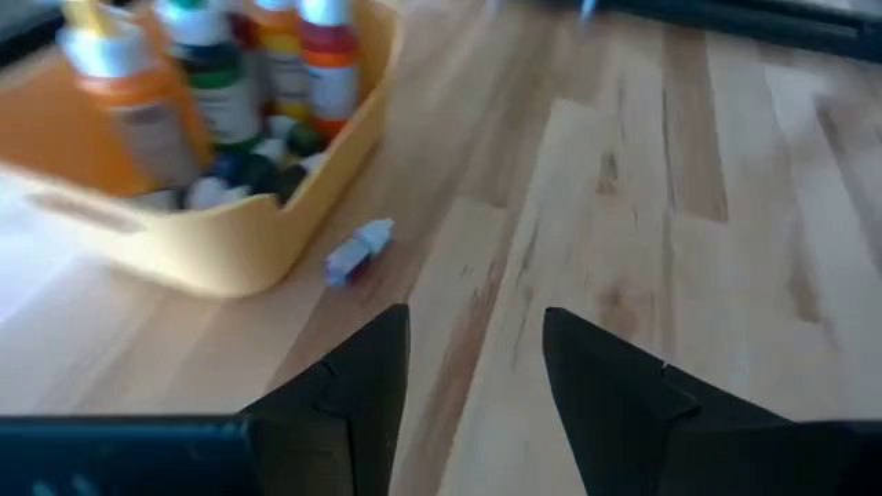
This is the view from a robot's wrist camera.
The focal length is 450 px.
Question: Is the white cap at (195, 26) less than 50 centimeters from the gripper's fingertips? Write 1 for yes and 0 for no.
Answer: 1

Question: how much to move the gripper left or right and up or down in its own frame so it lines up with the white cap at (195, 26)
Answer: 13.9 centimeters left, 8.6 centimeters up

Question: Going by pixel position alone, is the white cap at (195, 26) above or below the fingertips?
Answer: above

